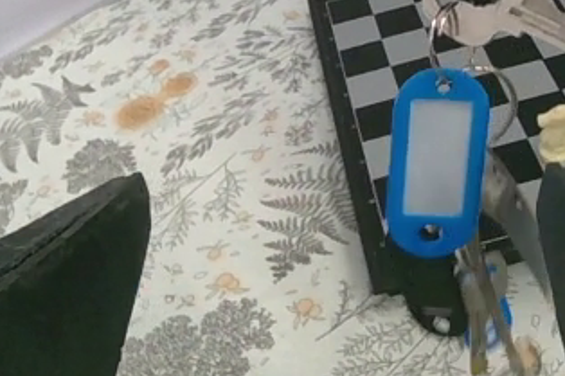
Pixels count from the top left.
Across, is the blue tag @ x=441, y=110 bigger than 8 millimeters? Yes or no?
yes

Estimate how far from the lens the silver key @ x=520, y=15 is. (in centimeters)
Maybe 16.5 centimeters.

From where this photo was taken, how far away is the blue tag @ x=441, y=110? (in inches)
Its depth is about 6.9 inches.

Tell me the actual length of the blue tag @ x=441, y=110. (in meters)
Estimated 0.045 meters.

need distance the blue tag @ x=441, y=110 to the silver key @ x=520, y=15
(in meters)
roughly 0.028 meters

